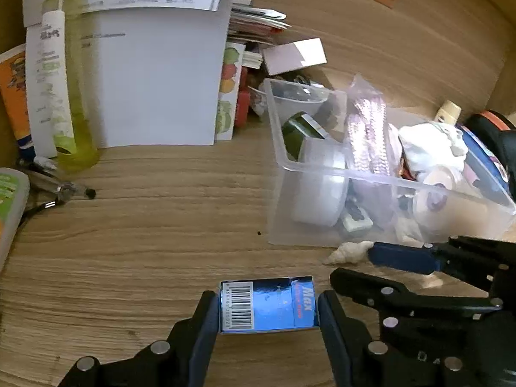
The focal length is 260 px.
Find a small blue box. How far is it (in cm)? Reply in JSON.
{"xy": [268, 306], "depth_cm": 11.9}
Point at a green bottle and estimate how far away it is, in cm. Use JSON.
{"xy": [72, 83], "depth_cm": 14.7}
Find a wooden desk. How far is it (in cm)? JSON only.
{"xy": [168, 229], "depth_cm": 18.3}
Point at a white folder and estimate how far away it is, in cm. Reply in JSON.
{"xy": [159, 83], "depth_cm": 20.2}
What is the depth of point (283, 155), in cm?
13.9
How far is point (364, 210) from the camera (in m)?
0.166
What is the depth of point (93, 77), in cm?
17.5
